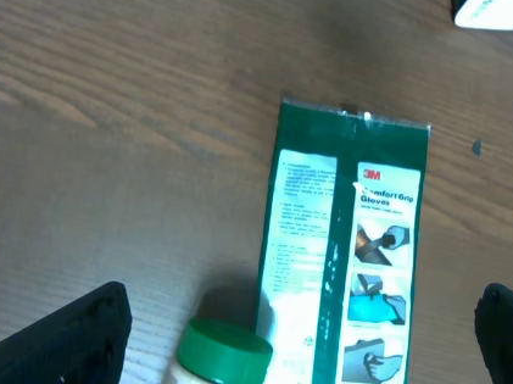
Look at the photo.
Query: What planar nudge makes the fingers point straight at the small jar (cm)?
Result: 5.0 cm left, 14.9 cm down
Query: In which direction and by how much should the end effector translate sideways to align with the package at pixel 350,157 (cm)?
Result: 4.4 cm right
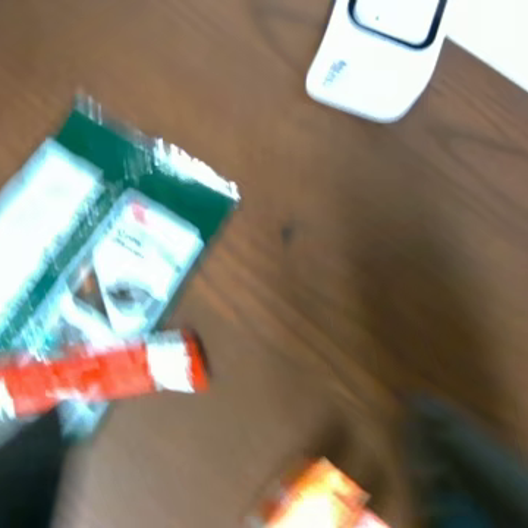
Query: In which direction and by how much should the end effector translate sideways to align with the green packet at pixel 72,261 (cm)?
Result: 10.5 cm left
